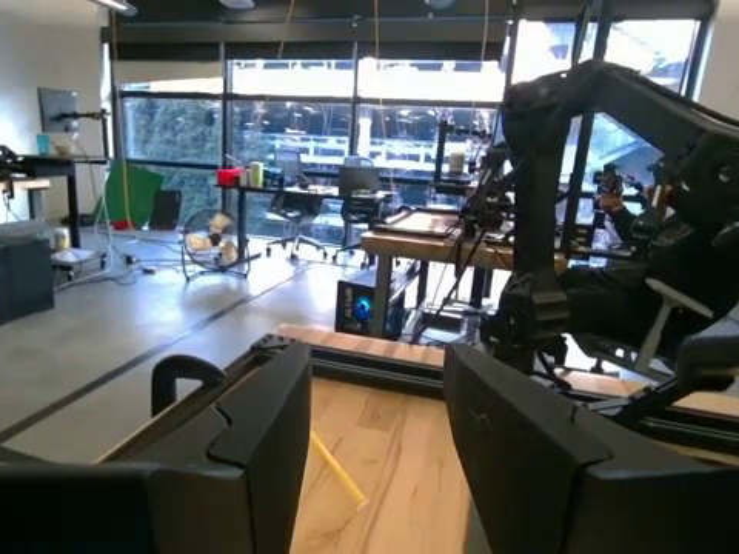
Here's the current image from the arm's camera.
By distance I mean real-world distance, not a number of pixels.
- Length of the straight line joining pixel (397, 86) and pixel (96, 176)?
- approx. 3.08 meters
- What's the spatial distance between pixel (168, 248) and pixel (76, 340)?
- approx. 2.20 meters
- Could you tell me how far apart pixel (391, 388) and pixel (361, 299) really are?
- approx. 1.95 meters
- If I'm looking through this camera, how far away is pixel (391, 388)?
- approx. 0.71 meters
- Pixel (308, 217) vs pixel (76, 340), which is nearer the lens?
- pixel (76, 340)
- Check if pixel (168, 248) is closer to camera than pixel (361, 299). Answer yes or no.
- no
